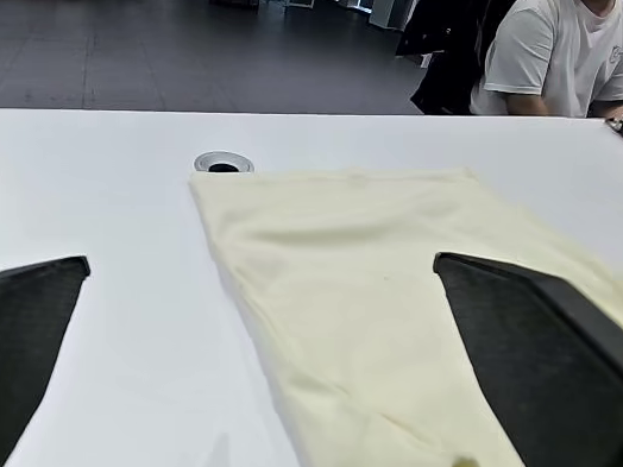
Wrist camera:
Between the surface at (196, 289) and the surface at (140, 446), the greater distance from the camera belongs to the surface at (196, 289).
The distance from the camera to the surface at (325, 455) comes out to 16.8cm.
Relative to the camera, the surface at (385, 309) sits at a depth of 25.3cm.
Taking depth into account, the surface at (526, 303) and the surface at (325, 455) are 14.2cm apart.
